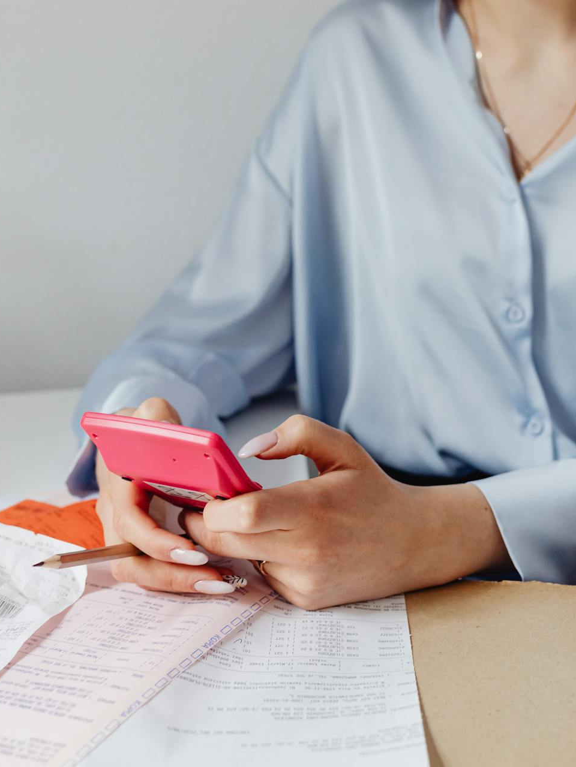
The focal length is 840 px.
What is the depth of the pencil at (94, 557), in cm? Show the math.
Opposite edges: (34, 565), (139, 549)
Physical size across the view ~ 7.9 cm
Size in the image = sqrt((139 - 34)**2 + (565 - 549)**2) = 106 px
Distance = focal length * physical size / size in the image = 840 * 7.9 / 106 = 62.6 cm
